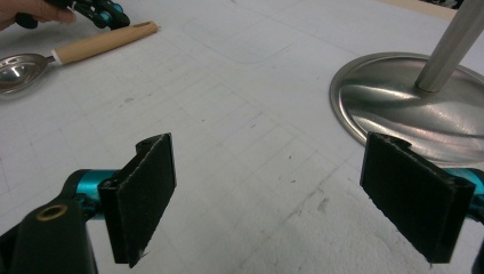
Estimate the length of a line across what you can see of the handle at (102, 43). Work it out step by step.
Physical size ≈ 12.3 cm
Opposite edges: (55, 58), (156, 26)
Apparent size = √((156 − 55)² + (58 − 26)²) = 106 px
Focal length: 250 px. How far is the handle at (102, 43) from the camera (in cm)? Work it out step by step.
Distance from the camera = focal length × physical size ÷ apparent size = 250 × 12.3 ÷ 106 = 29.0 cm
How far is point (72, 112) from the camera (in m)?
0.238
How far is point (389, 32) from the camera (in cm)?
28.5
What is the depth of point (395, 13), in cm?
31.3
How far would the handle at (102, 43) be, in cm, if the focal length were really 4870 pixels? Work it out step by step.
Distance from the camera = focal length × physical size ÷ apparent size = 4870 × 12.3 ÷ 106 = 565.1 cm
